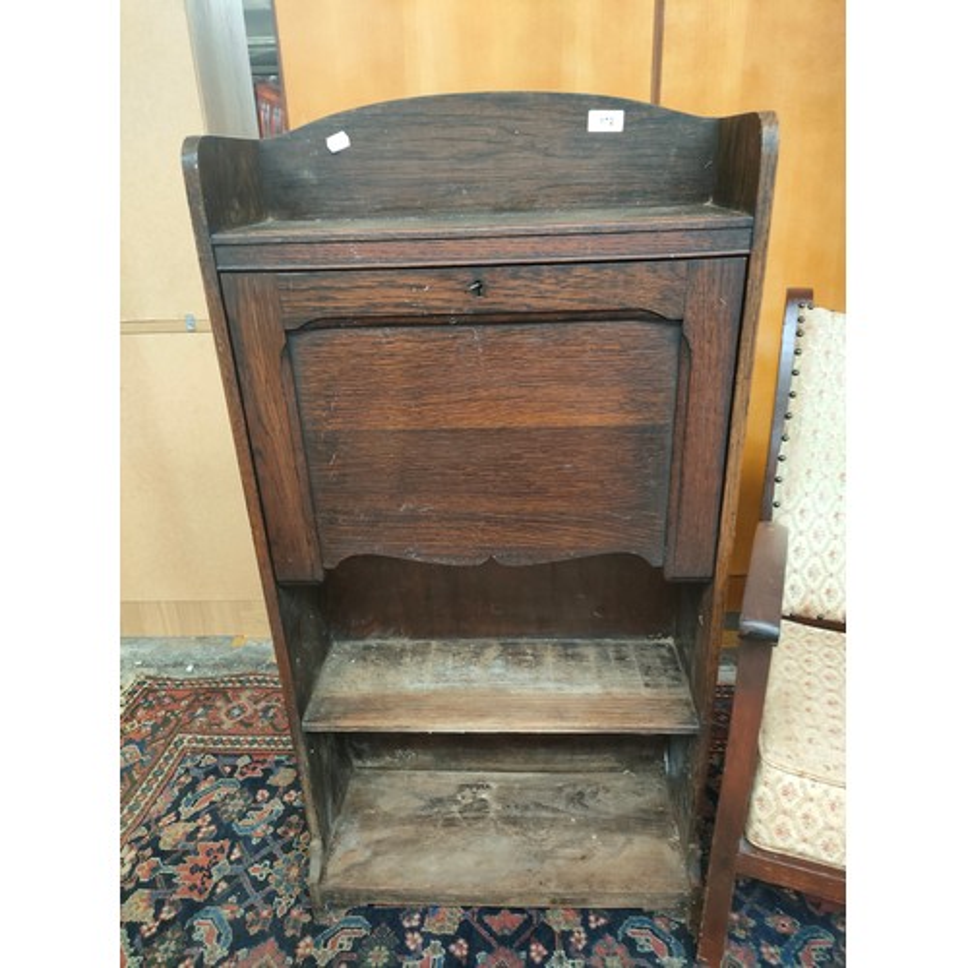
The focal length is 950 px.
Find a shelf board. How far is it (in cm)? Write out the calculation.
Position in the image: (488, 223)
Edges: (213, 235), (748, 215)
Span in pixels = √((748 - 213)² + (235 - 215)²) = 535 px
True span ≈ 64.8 cm
Distance from the camera = focal length · true span / span in pixels = 950 · 64.8 / 535 = 115.1 cm
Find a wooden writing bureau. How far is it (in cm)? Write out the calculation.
Position in the image: (492, 477)
Edges: (475, 99), (510, 901)
Span in pixels = √((510 - 475)² + (901 - 99)²) = 803 px
True span ≈ 108.2 cm
Distance from the camera = focal length · true span / span in pixels = 950 · 108.2 / 803 = 128.0 cm
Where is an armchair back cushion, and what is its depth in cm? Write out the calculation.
Position in the image: (816, 471)
Edges: (812, 618), (819, 308)
Span in pixels = √((819 - 812)² + (618 - 308)²) = 310 px
True span ≈ 47.3 cm
Distance from the camera = focal length · true span / span in pixels = 950 · 47.3 / 310 = 145.0 cm
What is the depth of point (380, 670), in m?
1.52
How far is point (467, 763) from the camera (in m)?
1.67
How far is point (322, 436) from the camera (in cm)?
122.4
